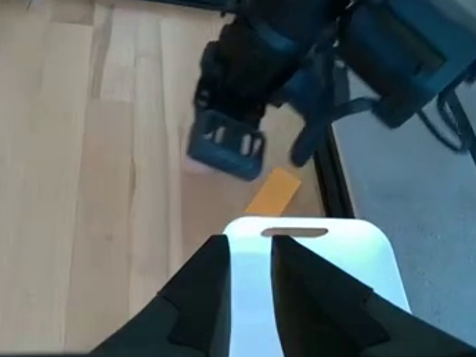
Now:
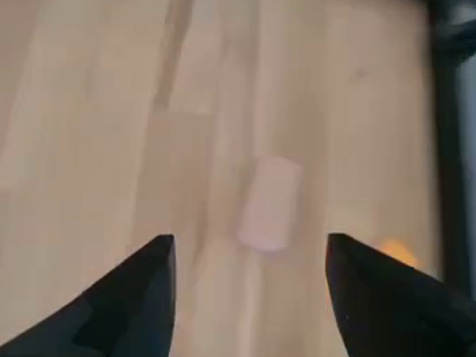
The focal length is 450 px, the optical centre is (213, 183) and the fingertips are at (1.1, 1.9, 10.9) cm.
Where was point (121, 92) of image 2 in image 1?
[62, 91]
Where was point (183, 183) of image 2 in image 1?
[116, 145]
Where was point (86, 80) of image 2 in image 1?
[35, 86]
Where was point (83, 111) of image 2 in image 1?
[35, 105]
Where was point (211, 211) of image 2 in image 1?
[138, 161]
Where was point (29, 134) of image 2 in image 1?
out of view
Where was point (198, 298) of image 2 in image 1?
[136, 218]
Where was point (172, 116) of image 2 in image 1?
[103, 104]
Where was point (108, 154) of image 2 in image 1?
[57, 130]
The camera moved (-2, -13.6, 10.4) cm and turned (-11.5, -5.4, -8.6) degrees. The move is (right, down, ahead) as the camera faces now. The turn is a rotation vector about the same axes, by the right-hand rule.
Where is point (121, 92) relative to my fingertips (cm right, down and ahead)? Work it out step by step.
In image 1: (62, 91)
Lens distortion: small
With the camera's turn undone = (62, 91) rotated by (11.5, 5.4, 8.6) degrees = (122, -24)
Disparity in y = -24 - 92 = -116 px
Pixels from centre = -24 - 183 = -207 px
Depth = (focal length * move down - pixels from centre * move ahead) / disparity = (450 * (-13.6) - (-207) * 10.4) / (-116) = (-6120 - (-2152.8)) / (-116) = -3967.2 / (-116) = 34.2 cm
Right of the camera = (x - centre x) * depth / focal length = (121 - 213) * 34.2 / 450 = -7.0 cm
Down from the camera = (y - centre y) * depth / focal length = (92 - 183) * 34.2 / 450 = -6.9 cm
From the fingertips = (right, down, depth) - fingertips = (-7.0, -6.9, 34.2) - (1.1, 1.9, 10.9) = (-8.1, -8.8, 23.3) cm
Would the fingertips close on that exact spot? no
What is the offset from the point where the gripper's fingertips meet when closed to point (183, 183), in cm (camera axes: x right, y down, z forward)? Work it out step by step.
In image 1: (116, 145)
Lens distortion: small
With the camera's turn undone = (116, 145) rotated by (11.5, 5.4, 8.6) degrees = (170, 41)
Disparity in y = 41 - 183 = -142 px
Pixels from centre = 41 - 183 = -142 px
Depth = (focal length * move down - pixels from centre * move ahead) / disparity = (450 * (-13.6) - (-142) * 10.4) / (-142) = (-6120 - (-1476.8)) / (-142) = -4643.2 / (-142) = 32.7 cm
Right of the camera = (x - centre x) * depth / focal length = (183 - 213) * 32.7 / 450 = -2.2 cm
Down from the camera = (y - centre y) * depth / focal length = (183 - 183) * 32.7 / 450 = 0.0 cm
From the fingertips = (right, down, depth) - fingertips = (-2.2, 0.0, 32.7) - (1.1, 1.9, 10.9) = (-3.3, -1.9, 21.8) cm
Would the fingertips close on that exact spot? no
